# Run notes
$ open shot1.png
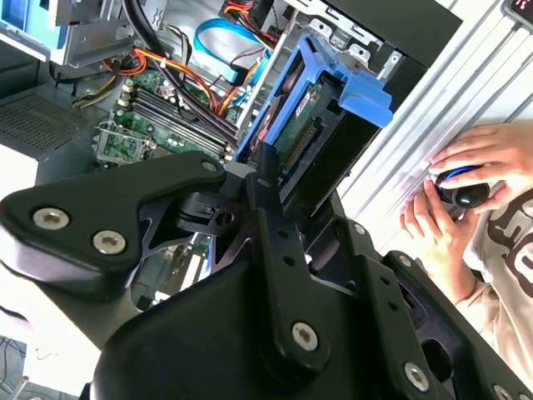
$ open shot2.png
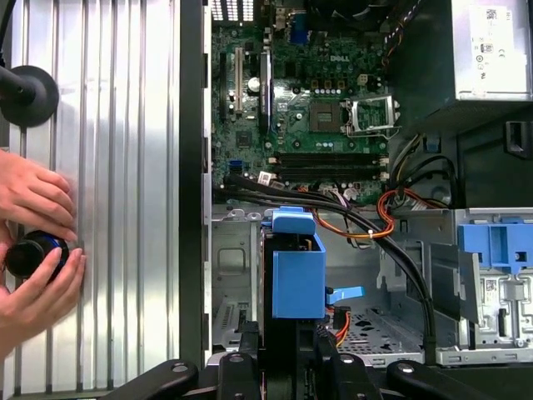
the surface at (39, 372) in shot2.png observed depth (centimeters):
43
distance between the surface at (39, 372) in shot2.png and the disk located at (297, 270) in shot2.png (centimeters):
48
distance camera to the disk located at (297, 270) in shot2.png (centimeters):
12
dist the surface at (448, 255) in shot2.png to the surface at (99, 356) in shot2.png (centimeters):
45
